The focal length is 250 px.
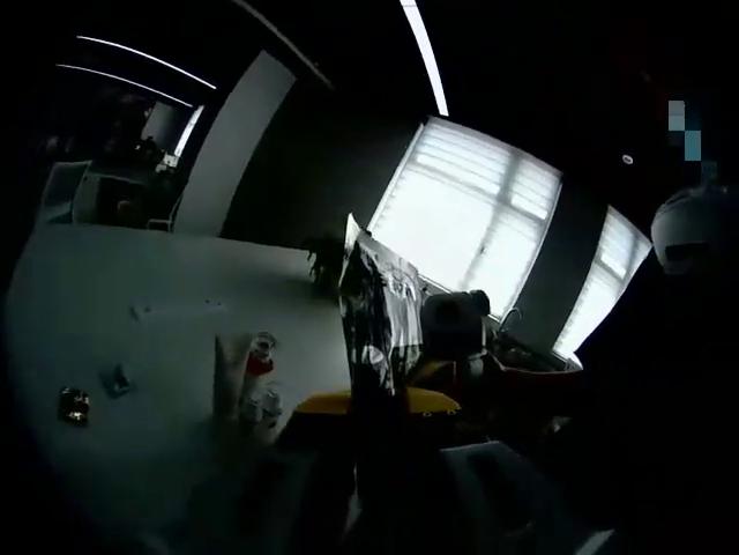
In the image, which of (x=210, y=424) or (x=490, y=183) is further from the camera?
(x=490, y=183)

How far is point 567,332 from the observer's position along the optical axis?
1956 mm

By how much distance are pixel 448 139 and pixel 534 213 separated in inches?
50.14

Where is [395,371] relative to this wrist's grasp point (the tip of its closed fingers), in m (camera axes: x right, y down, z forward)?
(0.012, -0.008, -0.020)

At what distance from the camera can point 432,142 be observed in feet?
8.123

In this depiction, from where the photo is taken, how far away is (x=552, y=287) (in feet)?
6.638

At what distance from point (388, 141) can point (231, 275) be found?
249.3 centimetres

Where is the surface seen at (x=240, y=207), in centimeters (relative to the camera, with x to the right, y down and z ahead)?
(-185.0, -97.1, 292.3)

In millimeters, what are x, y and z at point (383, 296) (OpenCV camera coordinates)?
(5, 9, 118)

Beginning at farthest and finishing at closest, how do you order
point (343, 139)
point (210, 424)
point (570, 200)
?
point (343, 139) → point (570, 200) → point (210, 424)

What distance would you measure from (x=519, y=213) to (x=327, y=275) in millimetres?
2142

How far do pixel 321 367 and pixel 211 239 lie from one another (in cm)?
88.5

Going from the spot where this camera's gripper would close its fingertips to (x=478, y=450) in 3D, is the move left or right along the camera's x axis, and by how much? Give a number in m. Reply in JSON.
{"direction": "right", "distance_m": 0.034}

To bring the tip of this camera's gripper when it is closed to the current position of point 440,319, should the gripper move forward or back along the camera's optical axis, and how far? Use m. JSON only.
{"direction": "forward", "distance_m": 0.141}

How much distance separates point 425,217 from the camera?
2.522 m

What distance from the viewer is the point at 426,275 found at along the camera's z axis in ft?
8.264

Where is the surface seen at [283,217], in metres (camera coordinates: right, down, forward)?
(-1.197, -0.787, 3.000)

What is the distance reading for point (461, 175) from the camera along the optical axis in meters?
2.376

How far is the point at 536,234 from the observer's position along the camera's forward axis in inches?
82.81

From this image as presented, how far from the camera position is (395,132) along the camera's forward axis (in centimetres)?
253.9

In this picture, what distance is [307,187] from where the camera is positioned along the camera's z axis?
2.890 m

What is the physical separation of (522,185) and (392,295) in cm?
274.1

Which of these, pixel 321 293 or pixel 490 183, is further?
pixel 490 183

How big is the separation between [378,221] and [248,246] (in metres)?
1.741

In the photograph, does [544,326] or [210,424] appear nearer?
[210,424]

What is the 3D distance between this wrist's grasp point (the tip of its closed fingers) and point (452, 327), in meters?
0.162

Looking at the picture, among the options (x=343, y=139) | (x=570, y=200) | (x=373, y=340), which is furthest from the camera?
(x=343, y=139)
